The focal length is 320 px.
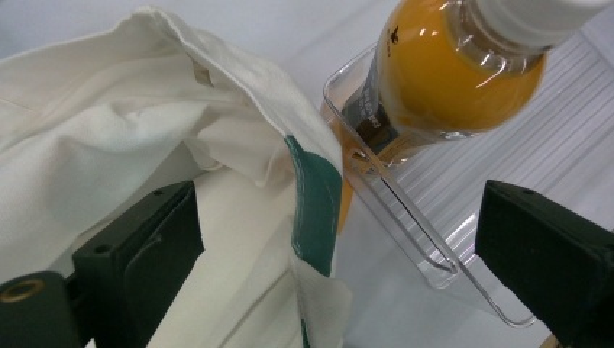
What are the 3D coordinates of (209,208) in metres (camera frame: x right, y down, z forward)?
(-0.067, 0.023, 0.216)

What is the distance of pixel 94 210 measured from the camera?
156 mm

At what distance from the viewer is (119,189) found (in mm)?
159

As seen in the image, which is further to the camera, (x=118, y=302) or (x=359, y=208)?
(x=359, y=208)

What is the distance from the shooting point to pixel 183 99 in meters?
0.160

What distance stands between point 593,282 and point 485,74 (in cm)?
6.2

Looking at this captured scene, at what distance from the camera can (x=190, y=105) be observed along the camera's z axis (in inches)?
5.95

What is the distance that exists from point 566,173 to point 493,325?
5.35 inches

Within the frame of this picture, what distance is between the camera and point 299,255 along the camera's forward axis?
0.106 m

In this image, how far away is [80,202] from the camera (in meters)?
0.147

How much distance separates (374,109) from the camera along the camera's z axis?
14.3 centimetres

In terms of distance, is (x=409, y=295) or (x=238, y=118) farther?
(x=409, y=295)

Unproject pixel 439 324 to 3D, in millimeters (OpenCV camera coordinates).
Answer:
(95, 107, 224)

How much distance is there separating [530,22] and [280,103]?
9.8 centimetres

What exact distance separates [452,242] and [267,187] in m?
0.143

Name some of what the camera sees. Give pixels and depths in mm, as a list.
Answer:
- bottle (451, 80): 98 mm

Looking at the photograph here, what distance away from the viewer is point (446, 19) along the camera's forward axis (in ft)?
0.309
